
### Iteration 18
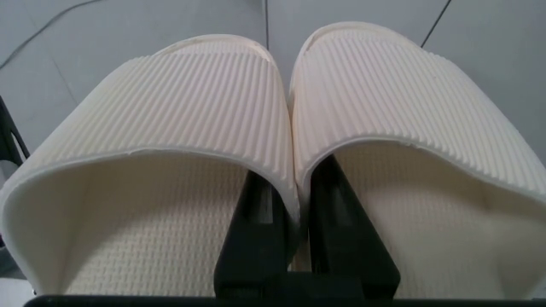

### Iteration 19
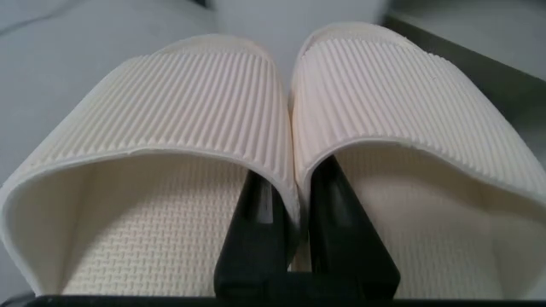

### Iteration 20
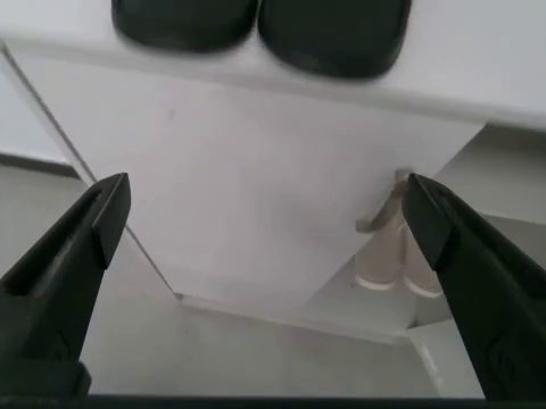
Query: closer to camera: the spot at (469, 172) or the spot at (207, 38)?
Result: the spot at (207, 38)
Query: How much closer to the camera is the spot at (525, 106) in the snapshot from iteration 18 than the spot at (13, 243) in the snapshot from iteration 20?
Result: 21.9 inches
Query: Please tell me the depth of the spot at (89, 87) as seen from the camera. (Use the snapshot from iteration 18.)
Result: 34.9 inches
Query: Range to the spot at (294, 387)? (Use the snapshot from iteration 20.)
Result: 33.7 inches
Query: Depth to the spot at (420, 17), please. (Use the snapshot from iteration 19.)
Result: 12.1 inches
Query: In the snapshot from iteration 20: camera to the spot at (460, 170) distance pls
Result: 19.5 inches
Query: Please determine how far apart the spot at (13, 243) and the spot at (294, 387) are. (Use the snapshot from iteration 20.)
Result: 32.2 inches
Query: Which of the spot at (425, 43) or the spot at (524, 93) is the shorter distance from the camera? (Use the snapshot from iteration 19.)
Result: the spot at (524, 93)
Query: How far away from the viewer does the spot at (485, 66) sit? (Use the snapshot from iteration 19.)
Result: 11.4 inches
